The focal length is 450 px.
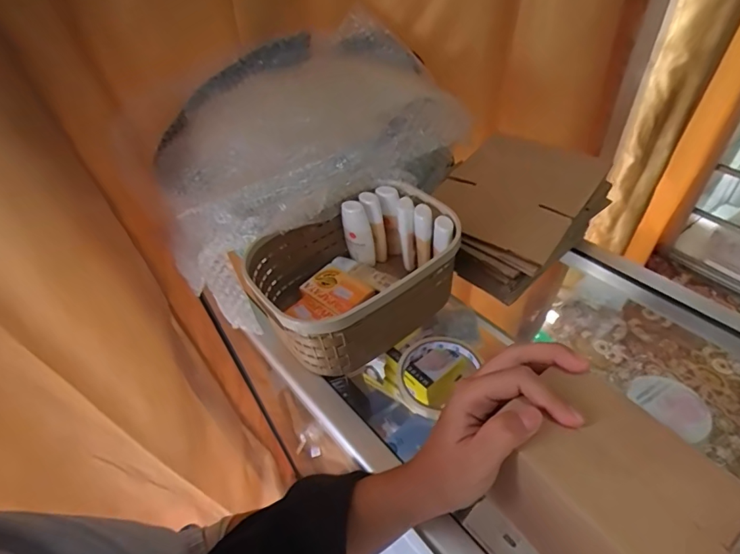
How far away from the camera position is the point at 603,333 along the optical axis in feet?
5.37

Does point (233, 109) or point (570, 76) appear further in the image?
point (570, 76)

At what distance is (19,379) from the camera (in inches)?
20.95

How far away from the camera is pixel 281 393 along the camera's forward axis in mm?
961

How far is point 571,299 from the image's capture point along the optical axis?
5.504 feet

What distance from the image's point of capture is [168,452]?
0.77m

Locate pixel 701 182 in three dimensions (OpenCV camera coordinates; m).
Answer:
(1.085, -0.308, 1.479)

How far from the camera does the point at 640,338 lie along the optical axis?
1611mm

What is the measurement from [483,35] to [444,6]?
0.304 ft

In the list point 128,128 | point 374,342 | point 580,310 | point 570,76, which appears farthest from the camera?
point 580,310

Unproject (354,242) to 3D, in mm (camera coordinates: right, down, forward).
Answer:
(-18, -41, 538)

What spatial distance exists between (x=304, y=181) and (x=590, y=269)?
1.48m

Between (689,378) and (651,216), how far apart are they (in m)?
0.55

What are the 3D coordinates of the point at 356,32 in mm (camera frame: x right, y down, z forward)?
(-20, -359, 663)

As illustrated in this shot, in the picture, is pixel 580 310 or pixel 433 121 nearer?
pixel 433 121

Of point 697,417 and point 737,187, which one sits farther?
point 737,187

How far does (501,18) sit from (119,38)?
21.76 inches

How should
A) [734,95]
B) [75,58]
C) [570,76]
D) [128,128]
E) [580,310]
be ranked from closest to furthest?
[75,58], [128,128], [570,76], [734,95], [580,310]

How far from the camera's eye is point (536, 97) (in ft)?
2.68

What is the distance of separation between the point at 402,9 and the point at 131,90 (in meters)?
0.39

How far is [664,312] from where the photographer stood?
1.61 meters

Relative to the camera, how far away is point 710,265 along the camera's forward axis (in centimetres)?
158.3

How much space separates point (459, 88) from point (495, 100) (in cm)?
8.0
